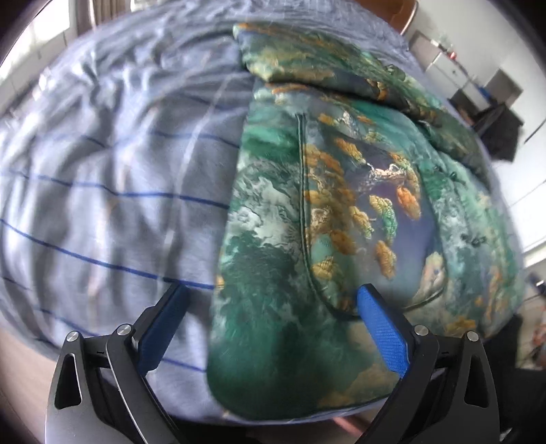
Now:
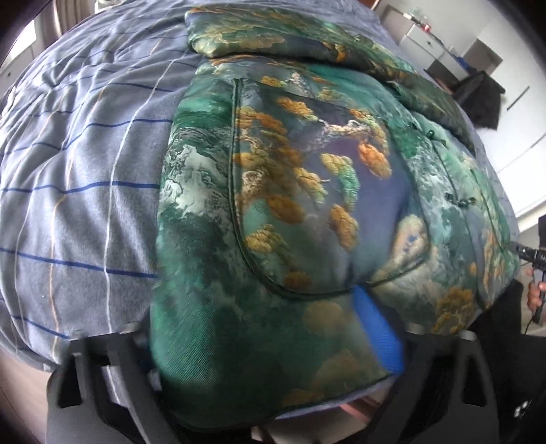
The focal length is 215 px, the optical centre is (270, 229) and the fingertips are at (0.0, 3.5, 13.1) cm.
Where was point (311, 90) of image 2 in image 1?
[359, 132]
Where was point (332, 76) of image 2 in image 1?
[374, 115]
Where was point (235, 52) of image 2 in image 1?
[289, 80]
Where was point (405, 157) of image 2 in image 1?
[431, 200]
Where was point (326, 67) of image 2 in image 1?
[368, 104]
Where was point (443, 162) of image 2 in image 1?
[462, 203]
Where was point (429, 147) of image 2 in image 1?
[451, 189]
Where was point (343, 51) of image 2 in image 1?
[384, 90]
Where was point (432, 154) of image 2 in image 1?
[454, 196]
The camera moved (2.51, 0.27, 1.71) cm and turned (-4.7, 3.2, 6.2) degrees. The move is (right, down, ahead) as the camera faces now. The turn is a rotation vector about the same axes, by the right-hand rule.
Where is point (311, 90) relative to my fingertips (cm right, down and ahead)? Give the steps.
Same point in image 1: (359, 132)
Lens distortion: too large to triangulate
Depth ≈ 13.6 cm
Right of the camera ≈ 3.1 cm
Down from the camera ≈ -10.5 cm
Offset = (right, down, depth) - fingertips = (3.1, -10.5, 13.6) - (0.0, 3.5, 13.1) = (3.1, -14.0, 0.5) cm
Between the fingers? no
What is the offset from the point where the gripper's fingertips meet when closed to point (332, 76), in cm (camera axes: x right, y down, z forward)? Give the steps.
Same point in image 1: (374, 115)
Lens distortion: too large to triangulate
Depth ≈ 16.9 cm
Right of the camera ≈ 6.2 cm
Down from the camera ≈ -15.4 cm
Offset = (right, down, depth) - fingertips = (6.2, -15.4, 16.9) - (0.0, 3.5, 13.1) = (6.2, -18.9, 3.8) cm
Between the fingers? no
